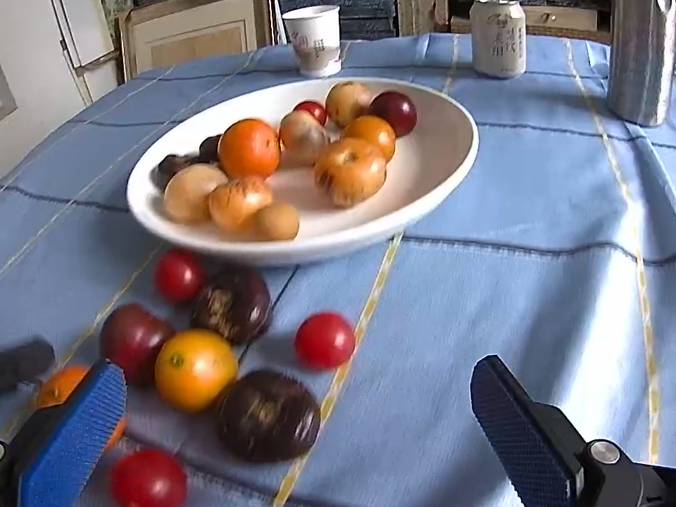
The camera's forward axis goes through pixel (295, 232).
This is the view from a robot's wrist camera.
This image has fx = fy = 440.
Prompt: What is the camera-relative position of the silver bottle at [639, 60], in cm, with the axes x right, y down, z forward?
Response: 31.5, -16.7, 28.5

